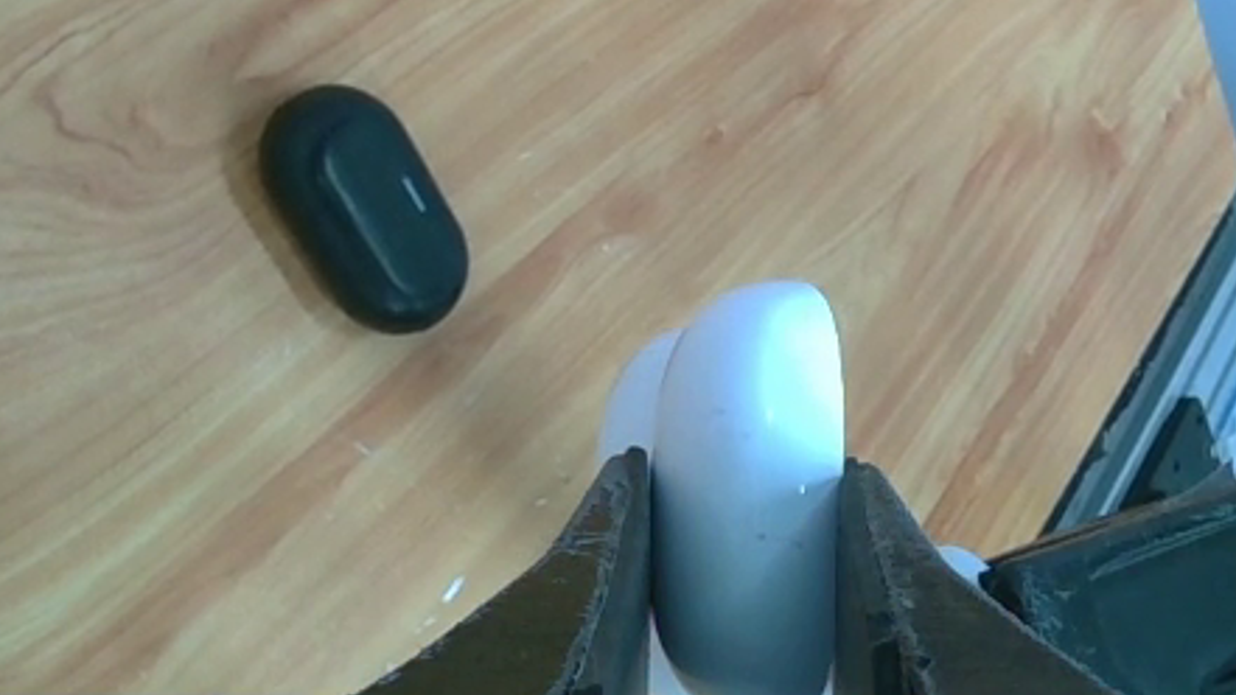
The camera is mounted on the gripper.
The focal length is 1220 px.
Quick check: the black oval case at pixel x=348, y=180 wider than 0.65 inches? Reply YES or NO.
YES
how far away is the black oval case at pixel x=348, y=180 from the camera in this shot
Measure in inches.
about 12 inches
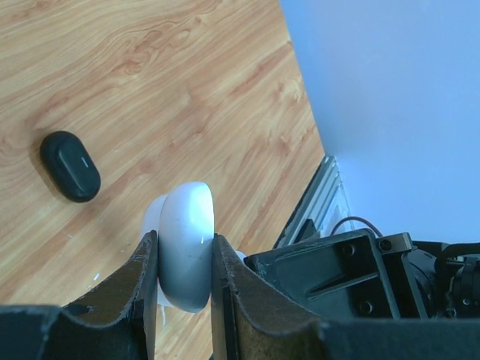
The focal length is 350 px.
how far away is the black oval case at pixel x=65, y=158 from the camera in this shot
Measure in inches.
about 12 inches
